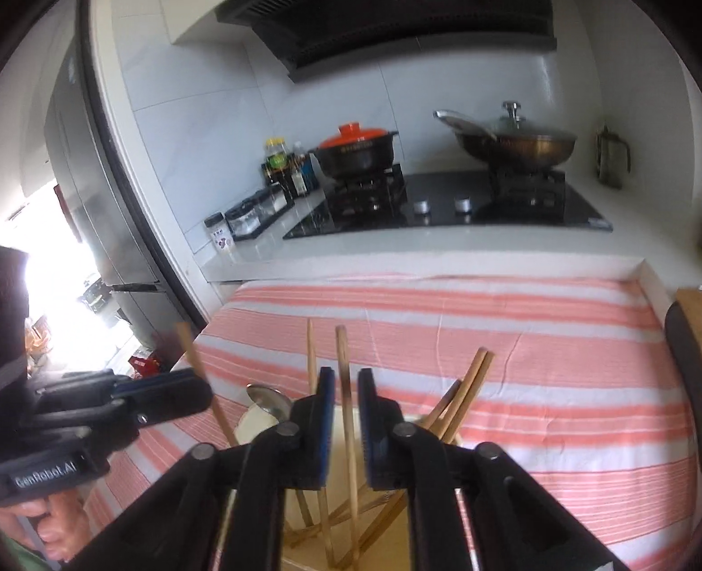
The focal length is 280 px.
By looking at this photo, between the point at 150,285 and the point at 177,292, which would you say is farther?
the point at 150,285

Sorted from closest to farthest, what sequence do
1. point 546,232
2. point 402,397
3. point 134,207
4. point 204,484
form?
1. point 204,484
2. point 402,397
3. point 546,232
4. point 134,207

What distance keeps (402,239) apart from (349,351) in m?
0.240

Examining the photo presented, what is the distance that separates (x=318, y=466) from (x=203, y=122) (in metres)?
0.934

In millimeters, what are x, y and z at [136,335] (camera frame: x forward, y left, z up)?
(1423, 1446, -312)

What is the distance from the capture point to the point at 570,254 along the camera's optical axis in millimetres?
345

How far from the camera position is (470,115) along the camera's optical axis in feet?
2.383

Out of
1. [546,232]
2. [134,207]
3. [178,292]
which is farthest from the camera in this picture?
[178,292]

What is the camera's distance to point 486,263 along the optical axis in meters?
0.418

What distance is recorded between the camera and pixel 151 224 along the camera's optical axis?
22.12 inches

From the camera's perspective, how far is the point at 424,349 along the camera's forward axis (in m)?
0.353

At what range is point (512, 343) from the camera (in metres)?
0.314

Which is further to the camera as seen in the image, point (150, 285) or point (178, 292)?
point (150, 285)

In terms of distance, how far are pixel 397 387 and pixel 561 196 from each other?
57.7cm

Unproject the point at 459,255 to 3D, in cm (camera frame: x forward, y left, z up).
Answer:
(42.9, -17.9, 5.0)

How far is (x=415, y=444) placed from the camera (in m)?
0.068

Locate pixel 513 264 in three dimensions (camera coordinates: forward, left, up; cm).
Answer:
(39.9, -26.8, 3.7)

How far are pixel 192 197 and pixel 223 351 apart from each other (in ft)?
1.577

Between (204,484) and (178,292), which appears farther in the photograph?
(178,292)

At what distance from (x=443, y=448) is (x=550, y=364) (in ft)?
1.000

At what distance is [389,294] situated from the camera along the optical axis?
1.526 ft

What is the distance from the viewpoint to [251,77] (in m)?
0.814

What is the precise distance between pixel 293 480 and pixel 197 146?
88.1 cm
